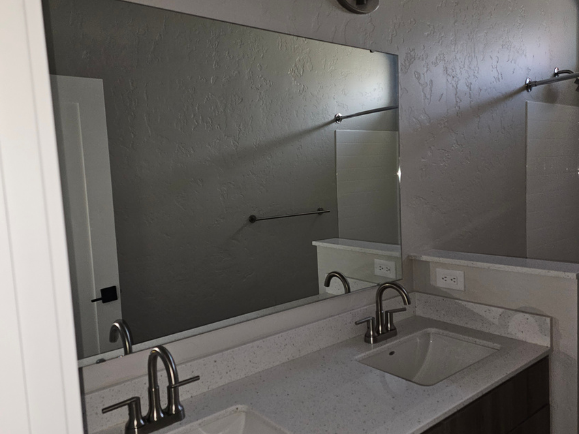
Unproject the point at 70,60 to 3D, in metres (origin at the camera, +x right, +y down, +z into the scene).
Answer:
(-0.54, -0.39, 1.14)

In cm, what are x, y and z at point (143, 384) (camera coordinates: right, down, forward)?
(-39, 45, 124)

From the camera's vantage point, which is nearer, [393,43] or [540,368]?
[540,368]

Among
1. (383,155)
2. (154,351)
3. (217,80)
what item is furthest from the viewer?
(383,155)

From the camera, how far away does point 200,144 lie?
134cm

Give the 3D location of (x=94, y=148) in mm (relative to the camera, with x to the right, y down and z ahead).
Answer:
(-500, -176, 1177)

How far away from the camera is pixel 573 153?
3.10m

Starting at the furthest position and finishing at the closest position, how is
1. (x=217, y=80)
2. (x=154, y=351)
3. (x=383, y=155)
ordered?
(x=383, y=155) > (x=217, y=80) > (x=154, y=351)

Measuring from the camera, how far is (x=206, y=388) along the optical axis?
1.35m

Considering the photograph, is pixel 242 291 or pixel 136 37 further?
pixel 242 291

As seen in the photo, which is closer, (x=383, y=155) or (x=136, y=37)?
(x=136, y=37)

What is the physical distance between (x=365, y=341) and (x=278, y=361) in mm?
359

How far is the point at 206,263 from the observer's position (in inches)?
54.2

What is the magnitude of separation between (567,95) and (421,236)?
1848 mm

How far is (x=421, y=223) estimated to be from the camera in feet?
6.61

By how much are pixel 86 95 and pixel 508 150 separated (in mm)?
2225

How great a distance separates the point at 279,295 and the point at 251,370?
0.26m

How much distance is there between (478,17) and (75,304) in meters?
2.20

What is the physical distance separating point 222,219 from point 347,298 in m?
0.63

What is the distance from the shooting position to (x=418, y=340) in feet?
5.81

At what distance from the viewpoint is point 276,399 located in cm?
129

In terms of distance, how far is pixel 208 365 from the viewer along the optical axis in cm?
136

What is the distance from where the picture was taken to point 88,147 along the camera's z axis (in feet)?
3.84
